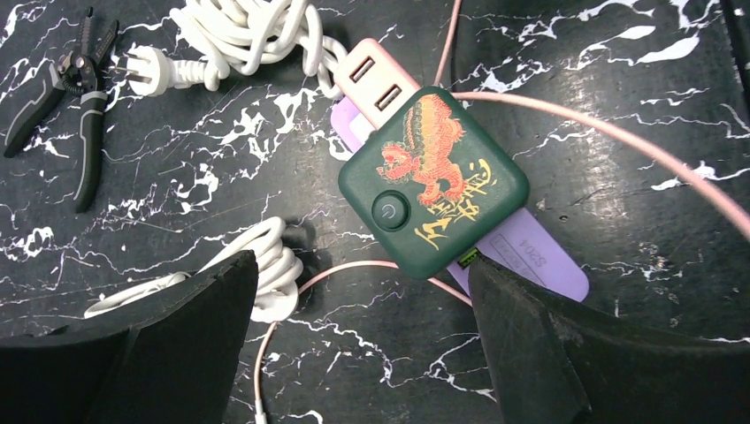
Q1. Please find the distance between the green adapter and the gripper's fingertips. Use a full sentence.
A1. The separation between the fingertips and the green adapter measures 1.6 in.

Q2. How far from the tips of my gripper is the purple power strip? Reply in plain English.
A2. Distance from the fingertips to the purple power strip: 3.2 in.

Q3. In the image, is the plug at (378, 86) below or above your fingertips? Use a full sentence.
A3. The plug at (378, 86) appears above the fingertips in the image.

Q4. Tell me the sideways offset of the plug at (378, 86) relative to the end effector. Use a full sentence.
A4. The side-to-side move that centers the gripper on the plug at (378, 86) is 0.3 in right.

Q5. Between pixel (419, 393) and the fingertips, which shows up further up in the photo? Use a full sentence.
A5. The fingertips are further up in the photo.

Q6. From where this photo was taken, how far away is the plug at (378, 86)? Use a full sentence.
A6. The image puts the plug at (378, 86) at a depth of 6.4 in.

